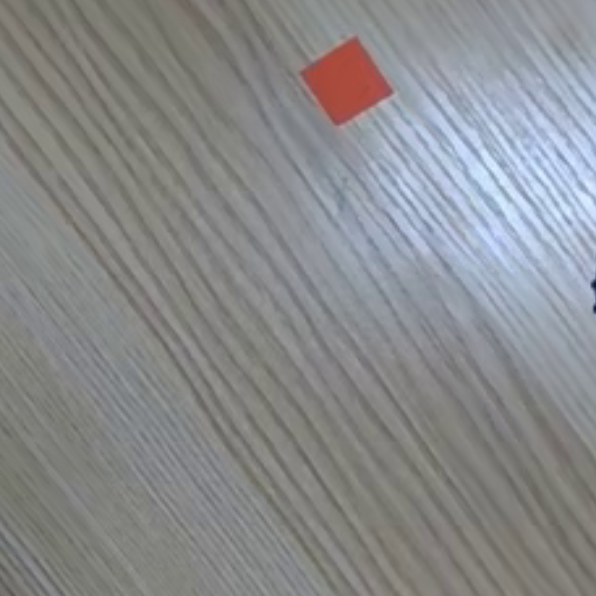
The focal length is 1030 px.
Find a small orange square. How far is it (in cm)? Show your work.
Pixel: (346, 79)
Edge pixels: (317, 103), (375, 64)
Apparent size = sqrt((375 - 317)^2 + (103 - 64)^2) = 70 px
Real size: about 2.1 cm
Depth = focal length * real size / apparent size = 1030 * 2.1 / 70 = 30.9 cm
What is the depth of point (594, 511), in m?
0.297
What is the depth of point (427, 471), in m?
0.287
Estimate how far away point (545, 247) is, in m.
0.301
